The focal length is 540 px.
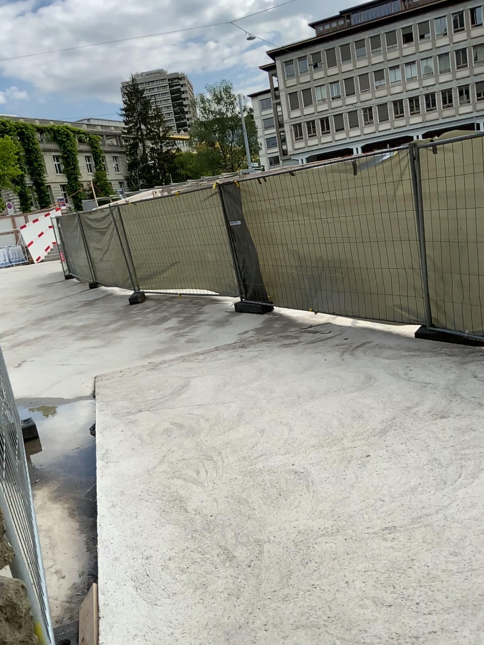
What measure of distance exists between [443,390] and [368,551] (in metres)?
1.94

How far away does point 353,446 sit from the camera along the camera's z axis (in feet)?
10.5

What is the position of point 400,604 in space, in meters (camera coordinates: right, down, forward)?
(0.55, 0.99, 1.87)

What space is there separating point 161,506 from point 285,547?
0.82 m

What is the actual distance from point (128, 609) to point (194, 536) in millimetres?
491

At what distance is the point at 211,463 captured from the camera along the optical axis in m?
3.29

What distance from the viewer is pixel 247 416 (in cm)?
403

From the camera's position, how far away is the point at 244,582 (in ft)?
6.93

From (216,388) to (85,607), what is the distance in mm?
2737

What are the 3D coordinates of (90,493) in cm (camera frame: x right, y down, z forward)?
(-103, 117, 361)

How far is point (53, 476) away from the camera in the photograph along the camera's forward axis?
3.90m

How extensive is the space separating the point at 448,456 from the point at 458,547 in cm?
82

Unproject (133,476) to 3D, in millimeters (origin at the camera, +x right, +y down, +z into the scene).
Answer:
(-670, 954, 3287)

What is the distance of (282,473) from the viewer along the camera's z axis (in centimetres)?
300

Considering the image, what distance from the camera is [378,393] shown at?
13.2ft

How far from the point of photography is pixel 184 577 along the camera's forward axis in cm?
220

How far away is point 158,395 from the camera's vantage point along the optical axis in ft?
16.4
